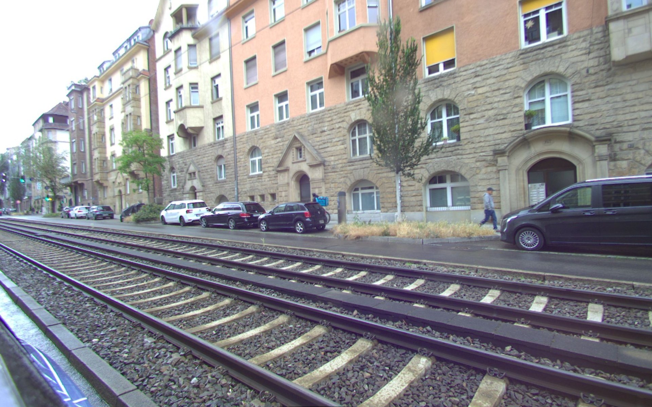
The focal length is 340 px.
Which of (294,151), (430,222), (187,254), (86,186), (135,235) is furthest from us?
(86,186)

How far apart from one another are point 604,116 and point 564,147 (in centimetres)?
149

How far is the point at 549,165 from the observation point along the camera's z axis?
1345 cm

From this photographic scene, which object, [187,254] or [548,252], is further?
[187,254]

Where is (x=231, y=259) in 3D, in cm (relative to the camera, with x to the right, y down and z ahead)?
(-259, 160, 980)

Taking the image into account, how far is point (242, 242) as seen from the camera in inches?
519

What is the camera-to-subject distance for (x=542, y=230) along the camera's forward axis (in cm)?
923

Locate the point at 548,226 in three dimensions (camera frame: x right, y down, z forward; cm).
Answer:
(610, 63, 907)

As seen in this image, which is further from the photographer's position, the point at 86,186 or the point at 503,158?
the point at 86,186

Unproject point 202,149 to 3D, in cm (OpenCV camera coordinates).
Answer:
(-1024, -447, 2939)

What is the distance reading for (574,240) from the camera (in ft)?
29.0

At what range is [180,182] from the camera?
3213 cm

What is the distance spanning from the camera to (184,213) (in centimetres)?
2196

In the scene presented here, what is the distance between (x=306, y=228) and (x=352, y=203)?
5130 millimetres

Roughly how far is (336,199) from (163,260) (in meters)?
12.2

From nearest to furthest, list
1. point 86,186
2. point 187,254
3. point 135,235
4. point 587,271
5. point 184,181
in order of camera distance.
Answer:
point 587,271 → point 187,254 → point 135,235 → point 184,181 → point 86,186

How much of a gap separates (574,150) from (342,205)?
31.1 ft

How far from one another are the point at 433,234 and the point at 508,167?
510 cm

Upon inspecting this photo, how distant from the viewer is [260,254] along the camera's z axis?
386 inches

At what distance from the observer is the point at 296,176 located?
22.1 m

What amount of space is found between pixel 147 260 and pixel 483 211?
1150 cm

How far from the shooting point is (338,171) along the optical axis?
1967 centimetres

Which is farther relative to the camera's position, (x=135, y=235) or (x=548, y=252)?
(x=135, y=235)
